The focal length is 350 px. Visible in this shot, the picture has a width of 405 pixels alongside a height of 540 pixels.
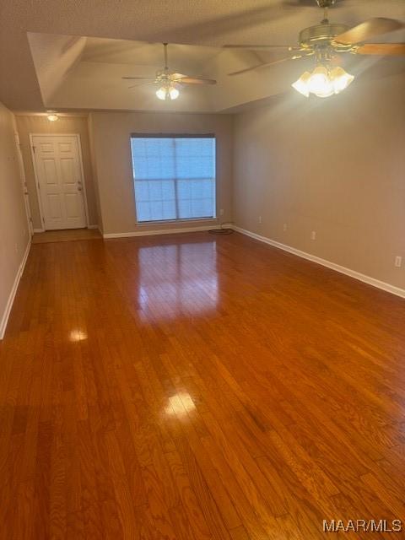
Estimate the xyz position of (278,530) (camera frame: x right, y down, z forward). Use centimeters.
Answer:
(31, 107, 146)

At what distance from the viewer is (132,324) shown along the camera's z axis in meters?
3.40

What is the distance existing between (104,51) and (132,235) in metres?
3.35

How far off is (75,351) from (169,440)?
1.33m

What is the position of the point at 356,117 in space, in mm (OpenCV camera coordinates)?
(1858, -1838, 4273)

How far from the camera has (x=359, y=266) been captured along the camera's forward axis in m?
4.54

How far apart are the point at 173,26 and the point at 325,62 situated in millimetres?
1090

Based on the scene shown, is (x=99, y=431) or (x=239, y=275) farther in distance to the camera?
(x=239, y=275)

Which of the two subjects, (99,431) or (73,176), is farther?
(73,176)

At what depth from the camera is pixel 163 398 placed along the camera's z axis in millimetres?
2307

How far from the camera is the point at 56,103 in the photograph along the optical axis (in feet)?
18.9

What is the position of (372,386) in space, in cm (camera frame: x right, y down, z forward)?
(114, 78, 238)

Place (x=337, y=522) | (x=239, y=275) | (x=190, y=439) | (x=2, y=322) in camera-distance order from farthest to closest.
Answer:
(x=239, y=275)
(x=2, y=322)
(x=190, y=439)
(x=337, y=522)

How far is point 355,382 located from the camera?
2.43 m

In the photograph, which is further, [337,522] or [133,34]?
[133,34]

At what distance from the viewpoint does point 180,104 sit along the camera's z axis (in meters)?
6.52

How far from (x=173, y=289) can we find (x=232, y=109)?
12.9ft

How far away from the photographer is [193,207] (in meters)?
7.73

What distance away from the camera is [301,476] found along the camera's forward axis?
1.71m

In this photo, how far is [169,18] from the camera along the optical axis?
2.37 m

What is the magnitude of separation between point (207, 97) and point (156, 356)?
5397 millimetres

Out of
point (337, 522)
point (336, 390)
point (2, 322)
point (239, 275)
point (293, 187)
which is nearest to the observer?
point (337, 522)

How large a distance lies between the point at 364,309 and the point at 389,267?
797mm
